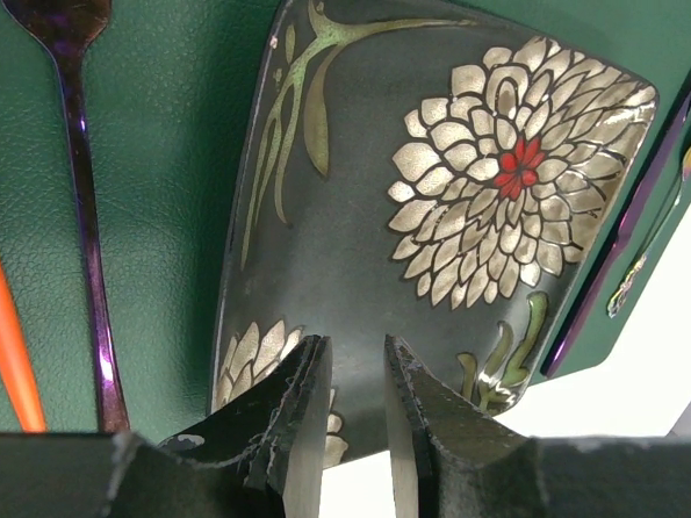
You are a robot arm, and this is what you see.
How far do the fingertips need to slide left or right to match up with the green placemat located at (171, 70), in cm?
From here, 4.9 cm to the left.
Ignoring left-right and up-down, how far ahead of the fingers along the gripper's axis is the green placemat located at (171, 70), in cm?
Approximately 4.6 cm.
